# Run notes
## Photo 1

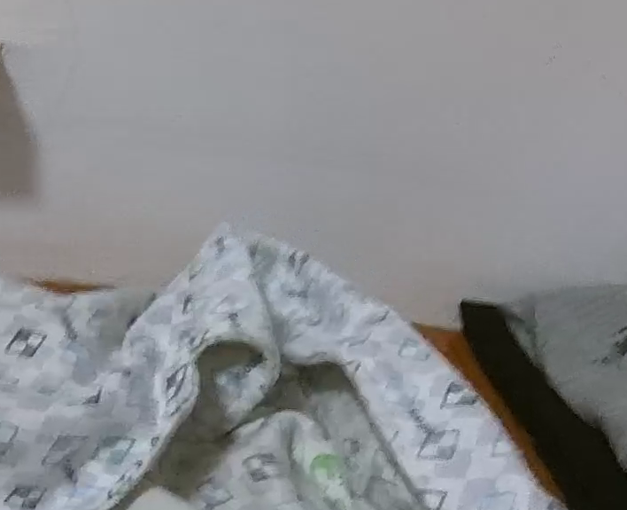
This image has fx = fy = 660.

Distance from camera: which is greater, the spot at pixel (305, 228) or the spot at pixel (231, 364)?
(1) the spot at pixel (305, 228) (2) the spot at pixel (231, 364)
1
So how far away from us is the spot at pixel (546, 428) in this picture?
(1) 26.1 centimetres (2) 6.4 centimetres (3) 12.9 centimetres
1
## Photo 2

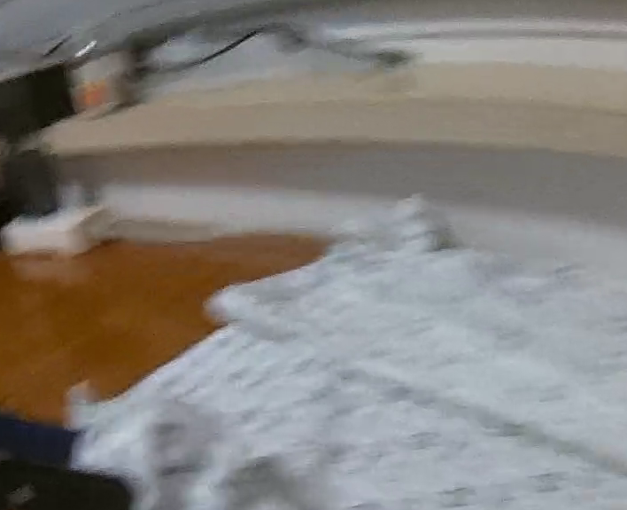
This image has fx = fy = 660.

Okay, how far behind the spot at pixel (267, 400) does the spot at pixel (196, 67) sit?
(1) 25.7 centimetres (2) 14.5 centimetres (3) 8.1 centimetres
1
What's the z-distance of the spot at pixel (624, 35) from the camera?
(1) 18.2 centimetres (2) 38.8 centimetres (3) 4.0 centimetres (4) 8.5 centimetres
2
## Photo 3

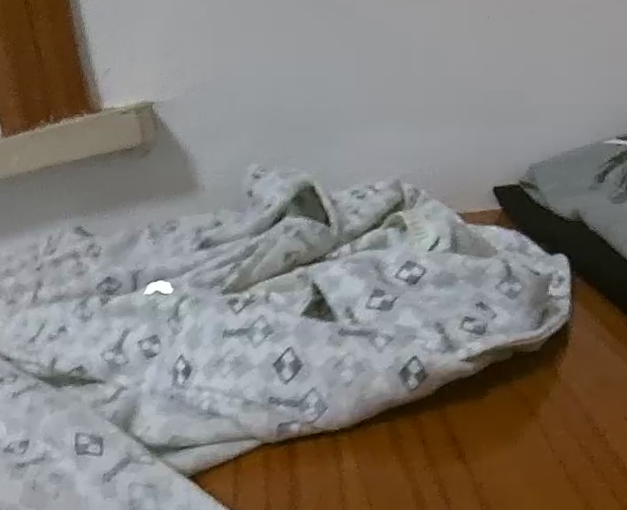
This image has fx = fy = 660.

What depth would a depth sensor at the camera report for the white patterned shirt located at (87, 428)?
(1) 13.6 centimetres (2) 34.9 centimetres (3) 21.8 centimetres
3
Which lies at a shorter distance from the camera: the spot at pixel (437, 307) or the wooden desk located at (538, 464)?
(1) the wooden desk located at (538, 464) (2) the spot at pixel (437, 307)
1
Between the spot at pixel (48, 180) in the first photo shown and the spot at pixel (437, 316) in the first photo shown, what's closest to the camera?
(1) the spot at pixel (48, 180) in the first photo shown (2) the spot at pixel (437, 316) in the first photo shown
1
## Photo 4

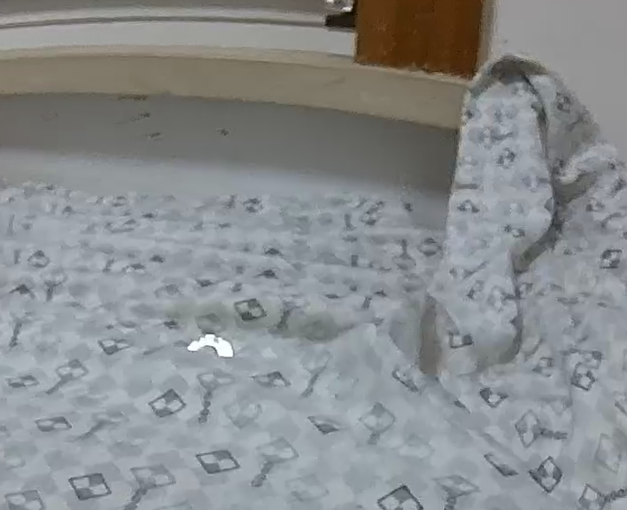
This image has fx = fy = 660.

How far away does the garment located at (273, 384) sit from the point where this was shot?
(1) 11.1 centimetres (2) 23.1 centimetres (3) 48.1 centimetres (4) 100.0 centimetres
2
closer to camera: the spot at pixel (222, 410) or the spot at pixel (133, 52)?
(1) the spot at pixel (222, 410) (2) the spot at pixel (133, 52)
1
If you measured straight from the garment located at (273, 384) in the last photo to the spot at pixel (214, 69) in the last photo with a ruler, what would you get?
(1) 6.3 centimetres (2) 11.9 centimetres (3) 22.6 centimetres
3
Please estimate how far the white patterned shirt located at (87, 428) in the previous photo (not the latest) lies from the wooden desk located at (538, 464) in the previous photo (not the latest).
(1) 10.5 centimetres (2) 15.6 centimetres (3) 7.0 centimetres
2
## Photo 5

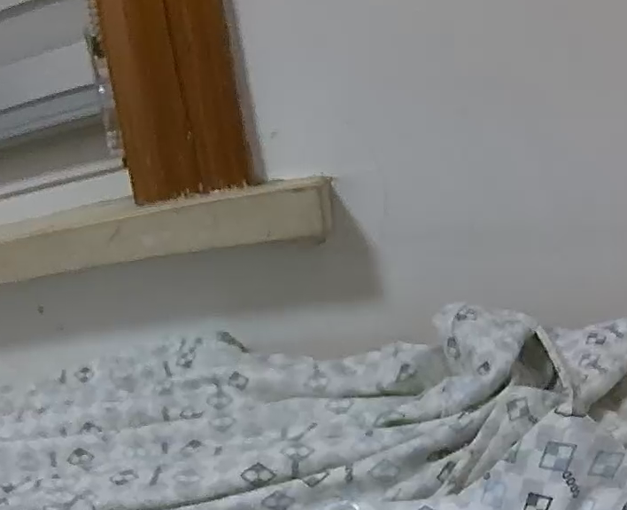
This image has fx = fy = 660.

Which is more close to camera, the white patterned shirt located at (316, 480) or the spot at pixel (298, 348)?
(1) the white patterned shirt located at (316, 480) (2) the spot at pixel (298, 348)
1
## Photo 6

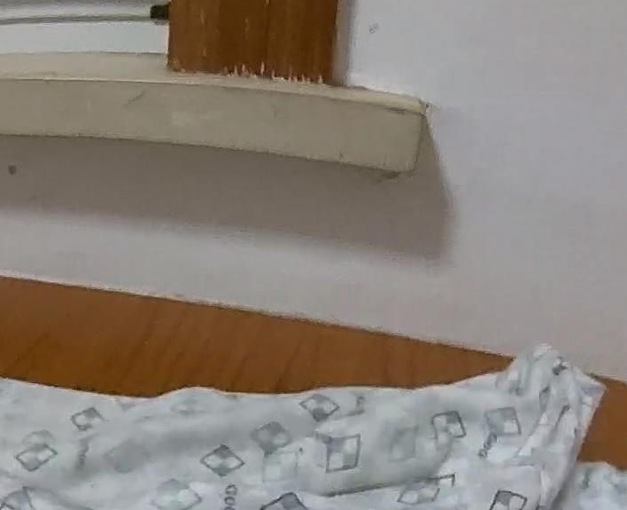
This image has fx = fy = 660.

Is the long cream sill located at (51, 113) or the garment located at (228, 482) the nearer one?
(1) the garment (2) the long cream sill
1
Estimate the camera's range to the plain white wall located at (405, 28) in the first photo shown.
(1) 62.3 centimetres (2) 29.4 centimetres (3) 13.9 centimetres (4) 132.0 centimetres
2
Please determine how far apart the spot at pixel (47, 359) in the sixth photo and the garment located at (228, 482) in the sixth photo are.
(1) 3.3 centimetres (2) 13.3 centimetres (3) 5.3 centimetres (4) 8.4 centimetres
2
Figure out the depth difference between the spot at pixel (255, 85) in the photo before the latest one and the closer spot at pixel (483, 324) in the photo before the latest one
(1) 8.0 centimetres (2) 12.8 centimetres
1
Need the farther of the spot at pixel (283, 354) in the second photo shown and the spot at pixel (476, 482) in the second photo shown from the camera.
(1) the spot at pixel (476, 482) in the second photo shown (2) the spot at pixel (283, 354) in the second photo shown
2
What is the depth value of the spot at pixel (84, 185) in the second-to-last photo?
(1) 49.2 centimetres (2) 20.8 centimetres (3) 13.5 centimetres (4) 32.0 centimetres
1
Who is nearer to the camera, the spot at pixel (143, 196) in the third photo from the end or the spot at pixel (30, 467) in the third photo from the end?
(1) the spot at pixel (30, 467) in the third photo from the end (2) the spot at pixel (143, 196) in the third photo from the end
1
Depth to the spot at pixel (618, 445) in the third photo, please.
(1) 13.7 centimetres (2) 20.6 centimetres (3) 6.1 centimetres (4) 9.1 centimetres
2
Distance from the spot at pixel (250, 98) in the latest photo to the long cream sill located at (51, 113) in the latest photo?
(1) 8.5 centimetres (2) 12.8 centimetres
1
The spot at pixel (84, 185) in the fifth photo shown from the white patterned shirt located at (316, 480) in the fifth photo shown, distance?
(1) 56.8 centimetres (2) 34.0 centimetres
2
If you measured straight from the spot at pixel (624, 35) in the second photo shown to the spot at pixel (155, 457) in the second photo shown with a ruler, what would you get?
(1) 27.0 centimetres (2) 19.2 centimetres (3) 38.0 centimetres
3
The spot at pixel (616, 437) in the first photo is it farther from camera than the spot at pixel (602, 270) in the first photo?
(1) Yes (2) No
2
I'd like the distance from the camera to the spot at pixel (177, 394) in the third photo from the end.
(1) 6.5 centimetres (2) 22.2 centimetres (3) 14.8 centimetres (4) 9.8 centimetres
2
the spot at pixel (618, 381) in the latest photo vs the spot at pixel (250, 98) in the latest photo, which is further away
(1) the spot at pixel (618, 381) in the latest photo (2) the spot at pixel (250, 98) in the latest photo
1
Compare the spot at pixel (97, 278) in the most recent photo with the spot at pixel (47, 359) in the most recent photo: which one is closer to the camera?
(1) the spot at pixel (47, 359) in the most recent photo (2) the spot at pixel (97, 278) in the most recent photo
1
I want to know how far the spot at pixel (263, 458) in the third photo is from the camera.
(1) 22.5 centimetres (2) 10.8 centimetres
1
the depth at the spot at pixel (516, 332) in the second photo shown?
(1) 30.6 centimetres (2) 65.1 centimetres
1
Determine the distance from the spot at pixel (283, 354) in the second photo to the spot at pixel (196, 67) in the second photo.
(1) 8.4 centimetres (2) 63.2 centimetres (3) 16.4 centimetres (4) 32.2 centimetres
4
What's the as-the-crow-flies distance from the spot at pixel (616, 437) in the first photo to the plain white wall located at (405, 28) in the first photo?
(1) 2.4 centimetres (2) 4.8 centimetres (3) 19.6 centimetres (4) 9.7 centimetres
3
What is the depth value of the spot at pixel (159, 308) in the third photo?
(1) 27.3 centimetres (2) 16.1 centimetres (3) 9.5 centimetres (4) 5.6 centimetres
1
